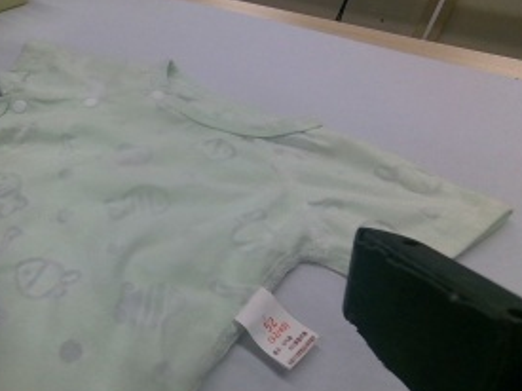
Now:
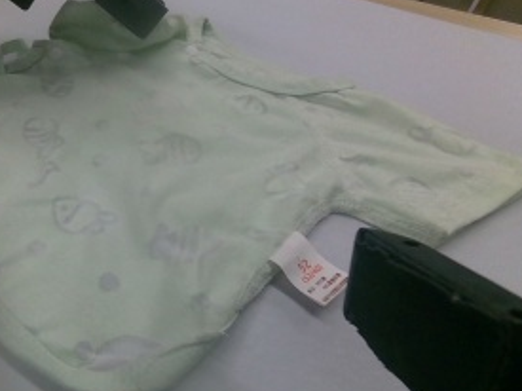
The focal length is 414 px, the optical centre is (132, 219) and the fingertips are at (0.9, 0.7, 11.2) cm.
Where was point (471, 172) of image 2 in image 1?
[437, 212]
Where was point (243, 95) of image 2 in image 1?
[212, 139]
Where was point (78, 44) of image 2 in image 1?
[42, 94]
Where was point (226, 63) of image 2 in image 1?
[194, 106]
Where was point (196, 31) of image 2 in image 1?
[161, 74]
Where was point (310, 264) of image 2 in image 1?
[276, 323]
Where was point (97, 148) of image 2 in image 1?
[62, 203]
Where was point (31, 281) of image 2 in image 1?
out of view
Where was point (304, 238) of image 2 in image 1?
[271, 294]
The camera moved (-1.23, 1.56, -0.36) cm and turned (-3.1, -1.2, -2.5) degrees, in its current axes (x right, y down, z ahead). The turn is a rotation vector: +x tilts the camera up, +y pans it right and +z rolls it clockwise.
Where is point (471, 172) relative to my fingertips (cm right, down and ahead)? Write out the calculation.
Same point in image 1: (437, 212)
Lens distortion: small
Corrected for the turn = (437, 212) rotated by (3.1, 1.2, 2.5) degrees = (452, 203)
Parallax in y = 203 − 172 = 31 px
Pixels from centre = 203 − 219 = -16 px
Depth = (focal length × move down − pixels from centre × move ahead) ÷ parallax = (414 × 1.56 − (-16) × (-0.36)) ÷ 31 = (645.84 − 5.76) ÷ 31 = 640.08 ÷ 31 = 20.6 cm
Right of the camera ≈ 17.1 cm
Down from the camera ≈ -2.4 cm
From the fingertips = (right, down, depth) − fingertips = (17.1, -2.4, 20.6) − (0.9, 0.7, 11.2) = (16.2, -3.1, 9.4) cm
Is that point where the fingertips would close? no
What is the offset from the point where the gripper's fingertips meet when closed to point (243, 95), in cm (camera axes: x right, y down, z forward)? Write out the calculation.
Same point in image 1: (212, 139)
Lens distortion: small
Corrected for the turn = (212, 139) rotated by (3.1, 1.2, 2.5) degrees = (226, 119)
Parallax in y = 119 − 95 = 24 px
Pixels from centre = 119 − 219 = -100 px
Depth = (focal length × move down − pixels from centre × move ahead) ÷ parallax = (414 × 1.56 − (-100) × (-0.36)) ÷ 24 = (645.84 − 36) ÷ 24 = 609.84 ÷ 24 = 25.4 cm
Right of the camera = (x − centre x) × depth ÷ focal length = (243 − 132) × 25.4 ÷ 414 = 6.8 cm
Down from the camera = (y − centre y) × depth ÷ focal length = (95 − 219) × 25.4 ÷ 414 = -7.6 cm
From the fingertips = (right, down, depth) − fingertips = (6.8, -7.6, 25.4) − (0.9, 0.7, 11.2) = (5.9, -8.3, 14.2) cm
Is that point where the fingertips would close? no
